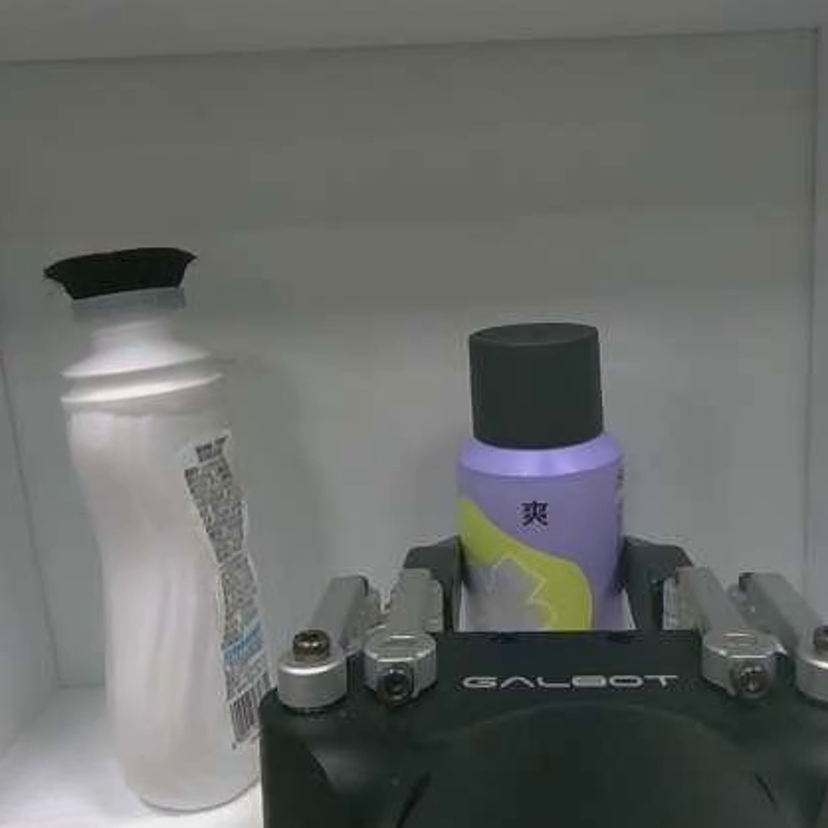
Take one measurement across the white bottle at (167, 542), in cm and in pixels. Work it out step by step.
Real size ≈ 14.5 cm
Edge pixels: (124, 250), (206, 804)
Size in the image = sqrt((206 - 124)^2 + (804 - 250)^2) = 560 px
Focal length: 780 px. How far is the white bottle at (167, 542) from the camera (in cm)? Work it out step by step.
Depth = focal length * real size / size in the image = 780 * 14.5 / 560 = 20.2 cm
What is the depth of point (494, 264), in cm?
24.8
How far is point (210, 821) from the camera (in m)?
0.202
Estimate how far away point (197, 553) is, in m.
0.196
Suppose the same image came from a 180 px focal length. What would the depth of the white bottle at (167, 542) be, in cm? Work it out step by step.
Depth = focal length * real size / size in the image = 180 * 14.5 / 560 = 4.7 cm
